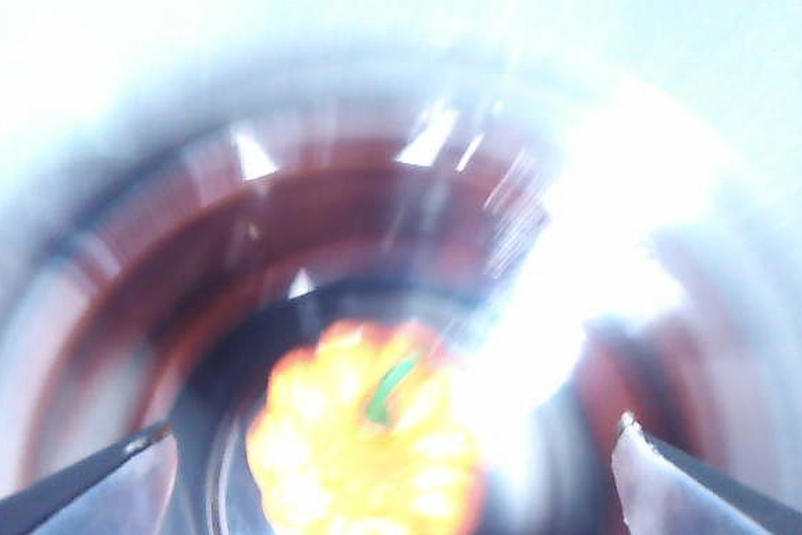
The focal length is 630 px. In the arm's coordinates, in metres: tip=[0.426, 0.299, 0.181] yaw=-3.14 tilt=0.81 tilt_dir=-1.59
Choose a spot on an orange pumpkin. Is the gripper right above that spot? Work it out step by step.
Orange pumpkin: at (362, 457)
Where the gripper would land: (389, 489)
Offset right in the image: about -0.009 m
Offset up in the image: about 0.009 m
Image right, in the arm's axes = (cos(yaw), sin(yaw)) = (cos(-3.14), sin(-3.14)) = (-1.000, -0.002)
Image up, in the arm's axes = (-sin(yaw), cos(yaw)) = (0.002, -1.000)
Move = offset right * image right + offset up * image up = -0.009 * (-1.000, -0.002) + 0.009 * (0.002, -1.000) = (0.009, -0.009) m
Target = tip + move = (0.426, 0.299) + (0.009, -0.009) = (0.435, 0.290) m
Distance to move = sqrt(0.009^2 + (-0.009)^2) = 0.013 m
Lined up (within 0.02 m)? 0.013 < 0.02, so yes
